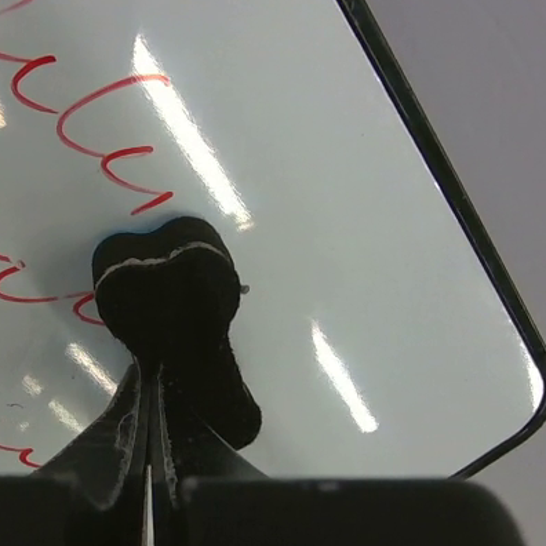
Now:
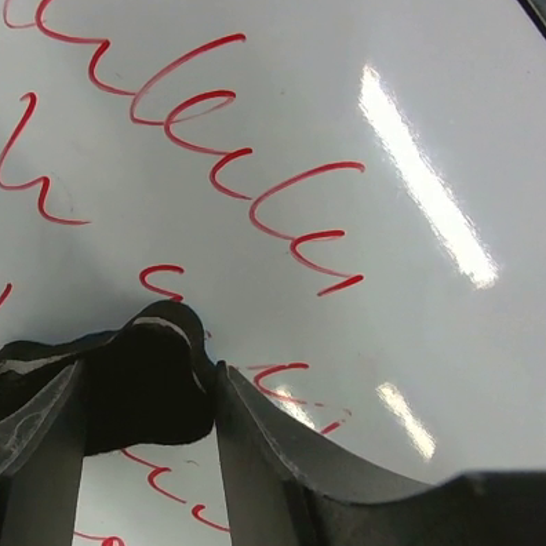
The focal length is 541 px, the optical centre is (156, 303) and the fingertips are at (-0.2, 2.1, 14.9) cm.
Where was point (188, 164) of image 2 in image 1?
out of view
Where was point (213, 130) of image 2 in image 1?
[11, 34]
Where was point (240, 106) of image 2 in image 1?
[39, 8]
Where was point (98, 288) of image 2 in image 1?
out of view
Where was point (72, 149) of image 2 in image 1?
out of view
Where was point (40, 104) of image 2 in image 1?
out of view
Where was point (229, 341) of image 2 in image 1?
[46, 269]
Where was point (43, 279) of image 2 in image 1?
out of view
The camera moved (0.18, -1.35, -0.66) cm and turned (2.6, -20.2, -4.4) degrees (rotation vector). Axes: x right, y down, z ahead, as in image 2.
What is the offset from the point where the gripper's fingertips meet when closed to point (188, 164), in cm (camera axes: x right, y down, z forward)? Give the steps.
Same point in image 1: out of view, so can't triangulate
Depth ≈ 14.1 cm
Right of the camera = (x - centre x) × depth / focal length = (188 - 156) × 14.1 / 541 = 0.8 cm
Down from the camera = (y - centre y) × depth / focal length = (164 - 303) × 14.1 / 541 = -3.6 cm
From the fingertips = (right, down, depth) - fingertips = (0.8, -3.6, 14.1) - (-0.2, 2.1, 14.9) = (1.0, -5.7, -0.8) cm
If I closed now, would that point be between the fingertips? no
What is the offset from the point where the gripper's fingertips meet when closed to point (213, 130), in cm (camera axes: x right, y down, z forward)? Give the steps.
Same point in image 1: (11, 34)
Lens distortion: small
Without the rotation = (11, 34) rotated by (-2.6, 20.2, 4.4) degrees = (225, 67)
Shift in y = 67 - 130 = -63 px
Pixels from centre = 67 - 303 = -236 px
Depth = (focal length × move down - pixels from centre × move ahead) / shift = (541 × (-1.35) - (-236) × (-0.66)) / (-63) = (-730.35 - 155.76) / (-63) = -886.11 / (-63) = 14.1 cm
Right of the camera = (x - centre x) × depth / focal length = (213 - 156) × 14.1 / 541 = 1.5 cm
Down from the camera = (y - centre y) × depth / focal length = (130 - 303) × 14.1 / 541 = -4.5 cm
From the fingertips = (right, down, depth) - fingertips = (1.5, -4.5, 14.1) - (-0.2, 2.1, 14.9) = (1.7, -6.6, -0.8) cm
If I closed now, would that point be between the fingertips? no
